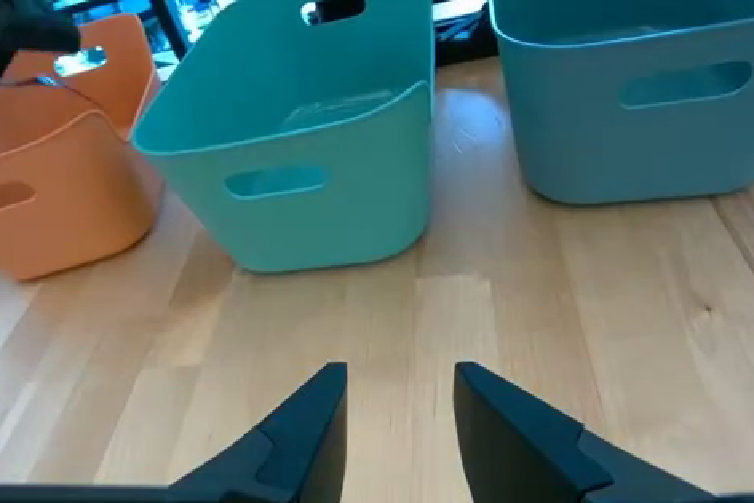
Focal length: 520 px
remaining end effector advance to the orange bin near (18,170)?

approx. 11.1 inches

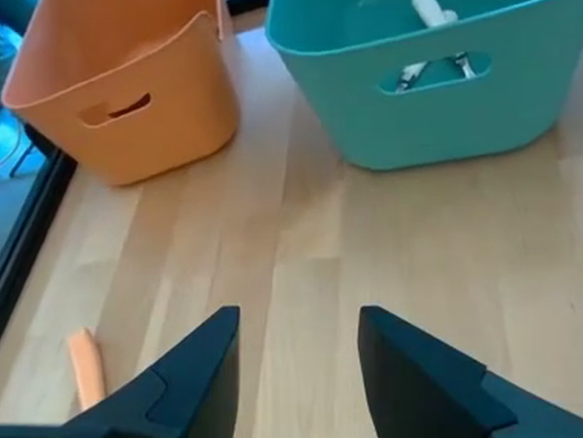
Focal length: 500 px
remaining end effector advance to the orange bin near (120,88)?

approx. 11.6 inches

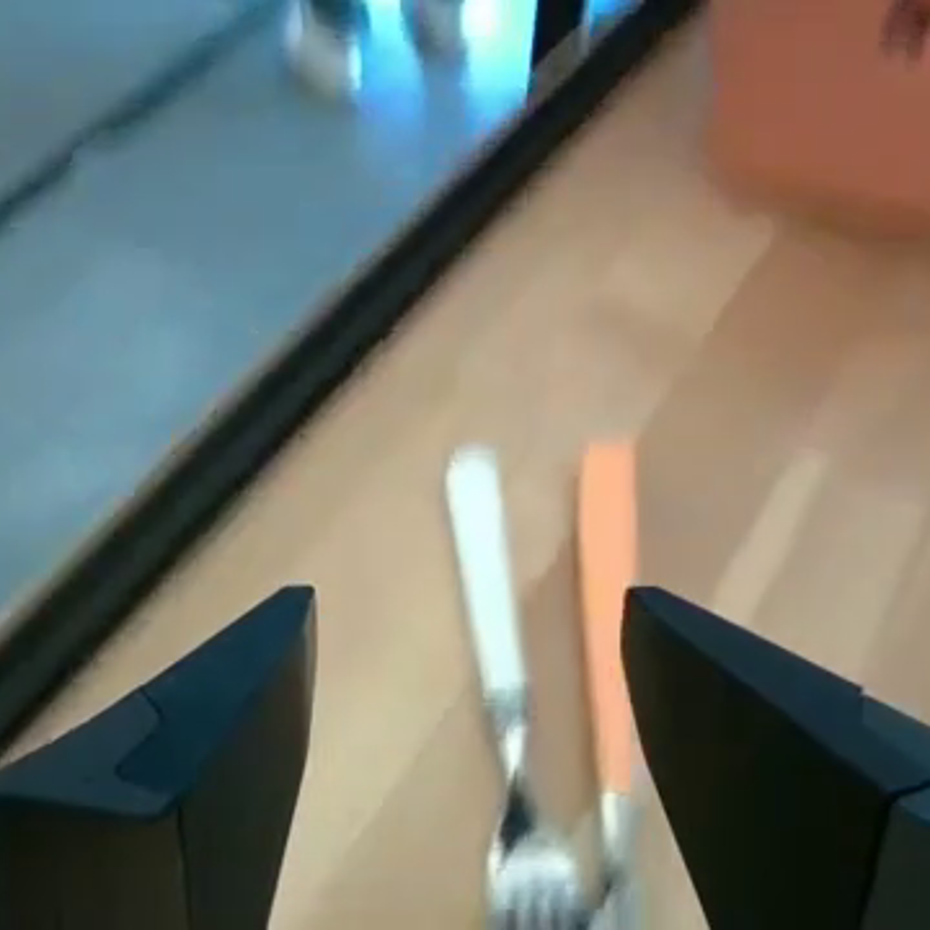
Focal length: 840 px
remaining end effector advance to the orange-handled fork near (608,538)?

approx. 6.2 inches

